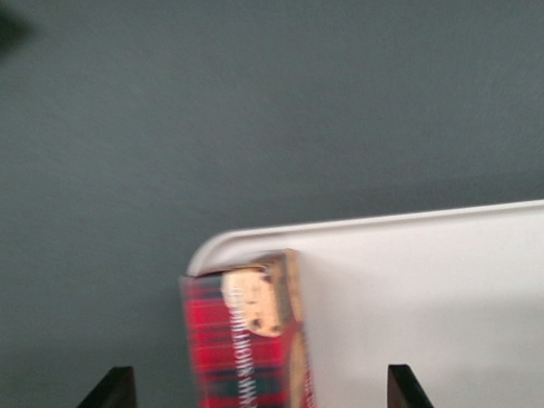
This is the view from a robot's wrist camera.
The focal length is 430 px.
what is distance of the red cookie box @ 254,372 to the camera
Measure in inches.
Approximately 7.1 in
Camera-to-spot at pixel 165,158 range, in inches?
Approximately 11.1 in
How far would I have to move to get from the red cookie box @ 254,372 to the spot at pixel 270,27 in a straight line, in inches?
Approximately 8.1 in
